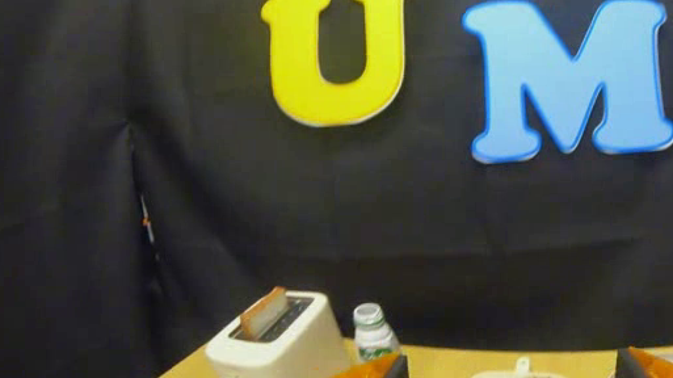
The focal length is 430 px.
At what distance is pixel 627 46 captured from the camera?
527 millimetres

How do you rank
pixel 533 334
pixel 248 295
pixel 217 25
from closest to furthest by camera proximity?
pixel 533 334 → pixel 217 25 → pixel 248 295

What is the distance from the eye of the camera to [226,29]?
0.84 meters

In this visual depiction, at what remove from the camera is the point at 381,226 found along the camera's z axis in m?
0.76

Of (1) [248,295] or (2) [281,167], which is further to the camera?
(1) [248,295]

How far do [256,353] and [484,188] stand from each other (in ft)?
1.50

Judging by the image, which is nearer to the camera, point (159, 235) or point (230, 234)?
point (230, 234)

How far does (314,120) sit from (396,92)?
0.541 feet

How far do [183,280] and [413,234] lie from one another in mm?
631

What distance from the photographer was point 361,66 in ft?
2.38

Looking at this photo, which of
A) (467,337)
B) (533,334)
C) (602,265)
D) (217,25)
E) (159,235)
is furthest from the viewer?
(159,235)

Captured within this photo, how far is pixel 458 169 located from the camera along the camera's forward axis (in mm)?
683

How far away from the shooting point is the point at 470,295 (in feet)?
2.35

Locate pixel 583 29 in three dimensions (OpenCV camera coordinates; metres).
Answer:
(0.366, -0.300, 0.555)

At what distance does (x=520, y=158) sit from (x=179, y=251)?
81.3 cm

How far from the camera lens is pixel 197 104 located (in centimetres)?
89.5

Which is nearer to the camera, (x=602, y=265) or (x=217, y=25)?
(x=602, y=265)

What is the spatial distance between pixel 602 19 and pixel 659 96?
17.5cm

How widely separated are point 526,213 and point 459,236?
0.12m

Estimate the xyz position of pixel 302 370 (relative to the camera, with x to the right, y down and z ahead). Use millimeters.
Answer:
(-66, 267, 528)

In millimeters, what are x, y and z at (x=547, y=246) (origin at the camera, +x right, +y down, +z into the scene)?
(343, 112, 642)

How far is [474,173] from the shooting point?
673 mm

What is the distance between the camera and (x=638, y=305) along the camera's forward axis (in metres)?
0.59
